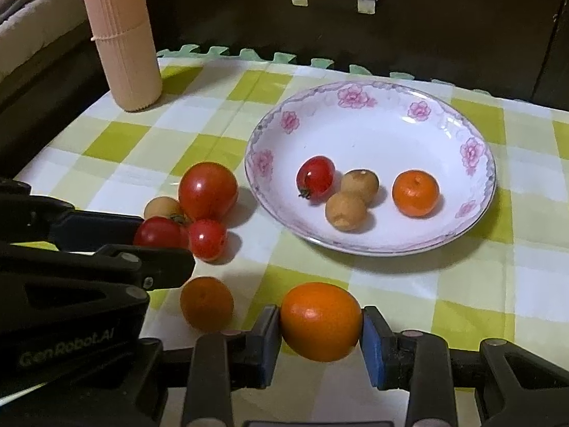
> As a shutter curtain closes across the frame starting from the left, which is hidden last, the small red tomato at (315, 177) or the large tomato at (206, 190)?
the small red tomato
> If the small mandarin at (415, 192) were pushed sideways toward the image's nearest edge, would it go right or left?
right
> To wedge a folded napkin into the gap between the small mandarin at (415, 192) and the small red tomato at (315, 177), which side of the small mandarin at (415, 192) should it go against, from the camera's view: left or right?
left
